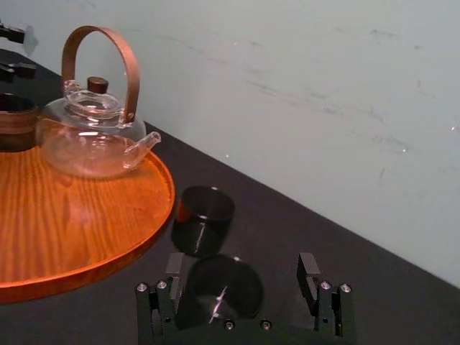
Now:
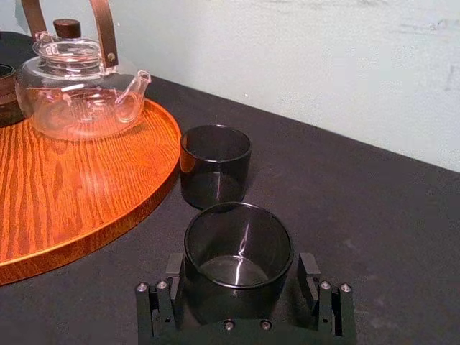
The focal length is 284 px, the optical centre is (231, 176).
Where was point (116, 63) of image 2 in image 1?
[133, 120]
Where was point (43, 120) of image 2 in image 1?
[55, 154]
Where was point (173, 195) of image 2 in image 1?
[164, 238]
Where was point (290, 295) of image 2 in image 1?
hidden
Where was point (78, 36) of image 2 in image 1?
[104, 92]
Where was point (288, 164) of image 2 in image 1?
[257, 223]
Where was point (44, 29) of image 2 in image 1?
[73, 78]
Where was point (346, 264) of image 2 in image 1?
[296, 311]
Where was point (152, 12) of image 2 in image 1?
[158, 72]
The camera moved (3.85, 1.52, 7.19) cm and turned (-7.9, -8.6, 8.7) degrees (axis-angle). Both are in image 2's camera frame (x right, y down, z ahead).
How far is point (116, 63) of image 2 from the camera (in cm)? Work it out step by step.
Match in image 1: (133, 120)
Lens distortion: small
With the camera's turn undone = (133, 120) rotated by (7.9, 8.6, -8.7) degrees = (166, 94)
Shift in x = 166 − 116 = 50 px
Pixels from centre = 166 − 231 = -65 px
Depth = (focal length × move right − pixels from centre × move ahead) ÷ shift = (284 × 3.85 − (-65) × 7.19) ÷ 50 = (1093.4 − (-467.35)) ÷ 50 = 1560.75 ÷ 50 = 31.2 cm
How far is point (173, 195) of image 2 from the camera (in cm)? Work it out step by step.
Match in image 1: (164, 238)
Lens distortion: small
With the camera's turn undone = (164, 238) rotated by (7.9, 8.6, -8.7) degrees = (215, 203)
Shift in x = 215 − 173 = 42 px
Pixels from centre = 215 − 231 = -16 px
Depth = (focal length × move right − pixels from centre × move ahead) ÷ shift = (284 × 3.85 − (-16) × 7.19) ÷ 42 = (1093.4 − (-115.04)) ÷ 42 = 1208.44 ÷ 42 = 28.8 cm
